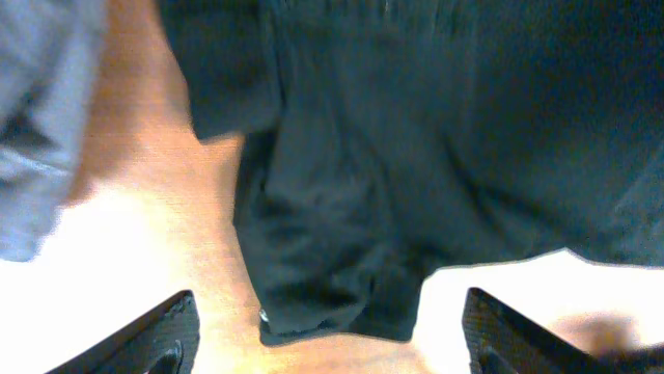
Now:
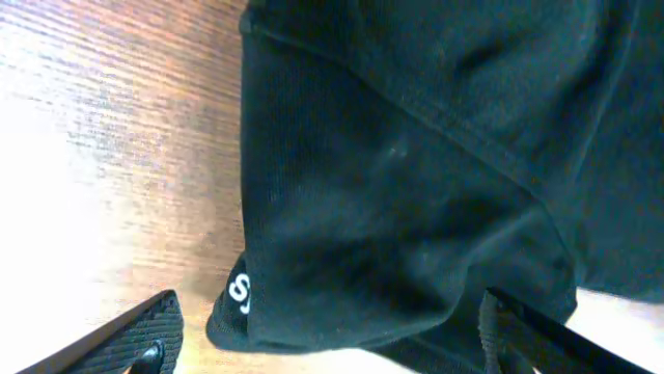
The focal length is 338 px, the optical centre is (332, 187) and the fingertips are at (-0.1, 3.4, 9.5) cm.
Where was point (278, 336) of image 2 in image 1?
[281, 329]
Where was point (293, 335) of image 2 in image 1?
[286, 327]
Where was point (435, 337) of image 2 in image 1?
[373, 315]
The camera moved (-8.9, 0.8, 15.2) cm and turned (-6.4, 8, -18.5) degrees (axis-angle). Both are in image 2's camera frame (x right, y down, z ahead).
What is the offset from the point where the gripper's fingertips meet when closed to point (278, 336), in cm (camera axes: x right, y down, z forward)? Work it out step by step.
Same point in image 1: (281, 329)
Lens distortion: small
With the camera's turn undone = (281, 329) rotated by (6.4, -8, 18.5) degrees = (198, 261)
Shift in x = 198 - 278 = -80 px
Pixels from centre = 198 - 332 = -134 px
Depth = (focal length * move right - pixels from centre * move ahead) / shift = (338 * (-8.9) - (-134) * 15.2) / (-80) = (-3008.2 - (-2036.8)) / (-80) = -971.4 / (-80) = 12.1 cm
Right of the camera = (x - centre x) * depth / focal length = (278 - 332) * 12.1 / 338 = -1.9 cm
Down from the camera = (y - centre y) * depth / focal length = (336 - 187) * 12.1 / 338 = 5.3 cm
From the fingertips = (right, down, depth) - fingertips = (-1.9, 5.3, 12.1) - (-0.1, 3.4, 9.5) = (-1.8, 1.9, 2.6) cm
If I closed now, would that point be between the fingertips? no
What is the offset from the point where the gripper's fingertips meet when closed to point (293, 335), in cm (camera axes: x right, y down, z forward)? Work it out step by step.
Same point in image 1: (286, 327)
Lens distortion: small
With the camera's turn undone = (286, 327) rotated by (6.4, -8, 18.5) degrees = (203, 260)
Shift in x = 203 - 293 = -90 px
Pixels from centre = 203 - 332 = -129 px
Depth = (focal length * move right - pixels from centre * move ahead) / shift = (338 * (-8.9) - (-129) * 15.2) / (-90) = (-3008.2 - (-1960.8)) / (-90) = -1047.4 / (-90) = 11.6 cm
Right of the camera = (x - centre x) * depth / focal length = (293 - 332) * 11.6 / 338 = -1.3 cm
Down from the camera = (y - centre y) * depth / focal length = (335 - 187) * 11.6 / 338 = 5.1 cm
From the fingertips = (right, down, depth) - fingertips = (-1.3, 5.1, 11.6) - (-0.1, 3.4, 9.5) = (-1.2, 1.7, 2.1) cm
If I closed now, would that point be between the fingertips? no
